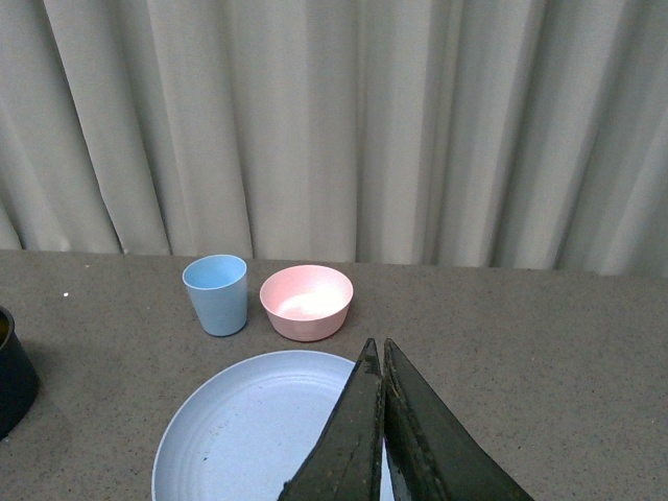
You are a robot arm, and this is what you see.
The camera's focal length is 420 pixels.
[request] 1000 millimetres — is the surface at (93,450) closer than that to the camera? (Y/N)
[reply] Y
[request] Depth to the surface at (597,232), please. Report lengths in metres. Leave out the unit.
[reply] 0.644
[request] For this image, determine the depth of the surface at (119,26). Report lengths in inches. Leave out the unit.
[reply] 21.1
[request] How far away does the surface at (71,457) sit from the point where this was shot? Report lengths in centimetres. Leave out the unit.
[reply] 38.9
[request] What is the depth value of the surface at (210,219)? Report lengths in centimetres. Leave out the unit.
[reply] 65.6
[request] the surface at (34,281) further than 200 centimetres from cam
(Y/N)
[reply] N
